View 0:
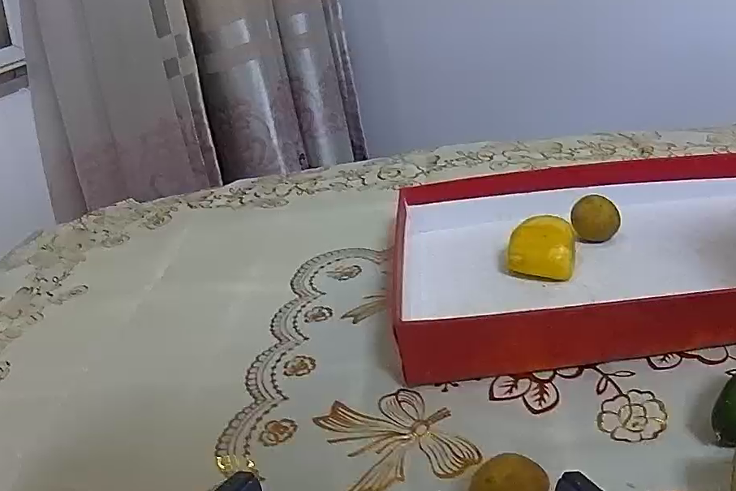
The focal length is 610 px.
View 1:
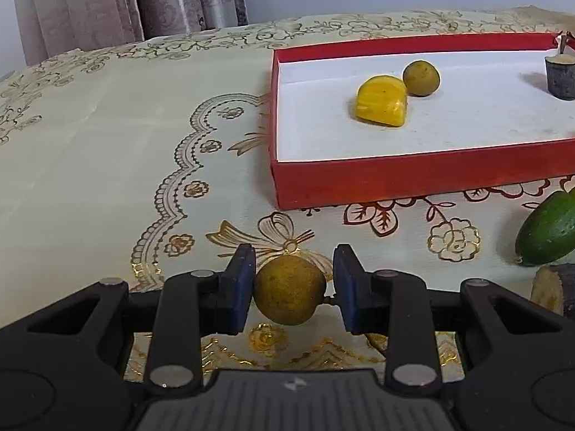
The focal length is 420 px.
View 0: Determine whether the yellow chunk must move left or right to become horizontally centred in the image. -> left
